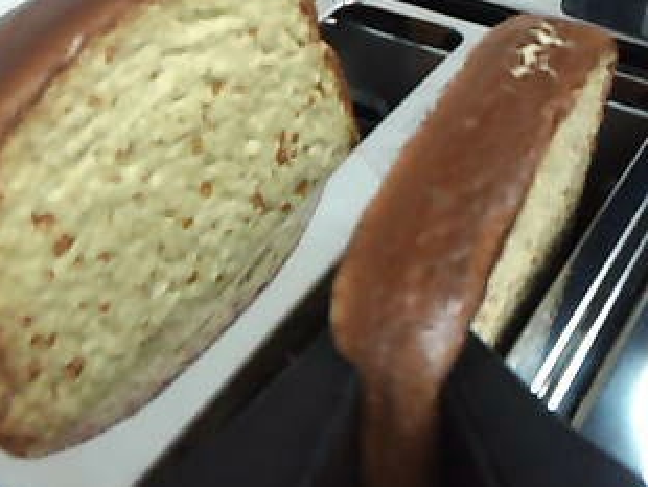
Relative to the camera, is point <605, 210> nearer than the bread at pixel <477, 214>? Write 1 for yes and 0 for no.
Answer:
0
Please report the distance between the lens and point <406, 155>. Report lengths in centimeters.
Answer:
11.8
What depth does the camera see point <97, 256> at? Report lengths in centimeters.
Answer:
18.0
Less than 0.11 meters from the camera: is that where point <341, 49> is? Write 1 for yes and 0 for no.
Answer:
0
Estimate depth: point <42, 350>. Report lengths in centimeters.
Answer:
17.6
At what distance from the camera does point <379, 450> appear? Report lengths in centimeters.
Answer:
10.9
